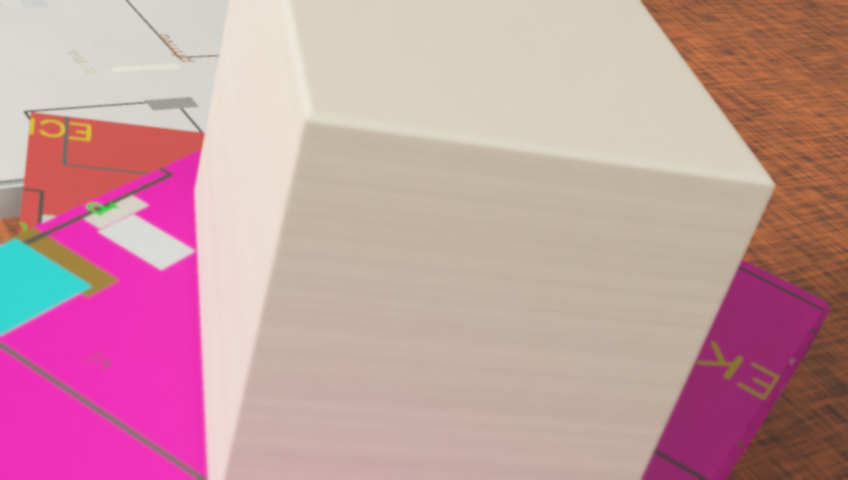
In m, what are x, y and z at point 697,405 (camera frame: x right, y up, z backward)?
(0.050, -0.030, -0.234)

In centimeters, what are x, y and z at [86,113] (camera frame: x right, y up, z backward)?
(-8.8, 3.3, -33.5)

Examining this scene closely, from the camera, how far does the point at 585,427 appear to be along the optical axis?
17.9 cm

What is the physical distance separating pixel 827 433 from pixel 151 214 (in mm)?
174

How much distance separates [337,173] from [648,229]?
0.133 feet

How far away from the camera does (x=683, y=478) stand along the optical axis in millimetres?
216

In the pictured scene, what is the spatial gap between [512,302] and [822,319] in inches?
5.19

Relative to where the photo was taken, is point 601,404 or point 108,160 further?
point 108,160

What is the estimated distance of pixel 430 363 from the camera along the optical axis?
16.8cm

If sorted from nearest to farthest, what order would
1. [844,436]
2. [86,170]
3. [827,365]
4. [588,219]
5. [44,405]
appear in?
[588,219]
[44,405]
[86,170]
[844,436]
[827,365]

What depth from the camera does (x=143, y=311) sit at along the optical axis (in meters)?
0.22

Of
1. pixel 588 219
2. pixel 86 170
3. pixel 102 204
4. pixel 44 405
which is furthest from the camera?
pixel 86 170

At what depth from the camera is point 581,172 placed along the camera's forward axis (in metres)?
0.15

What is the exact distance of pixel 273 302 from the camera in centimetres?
15.8

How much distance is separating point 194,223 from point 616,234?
106 mm

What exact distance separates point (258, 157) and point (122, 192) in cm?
7.9

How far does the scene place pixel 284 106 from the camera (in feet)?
0.52

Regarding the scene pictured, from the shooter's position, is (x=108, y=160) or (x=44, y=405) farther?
(x=108, y=160)

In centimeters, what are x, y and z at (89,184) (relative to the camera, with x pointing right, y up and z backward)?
(-6.9, 1.2, -26.7)

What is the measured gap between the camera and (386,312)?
162 millimetres

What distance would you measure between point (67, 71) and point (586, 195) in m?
0.23

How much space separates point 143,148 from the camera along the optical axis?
0.28m

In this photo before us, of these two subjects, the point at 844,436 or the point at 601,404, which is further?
the point at 844,436
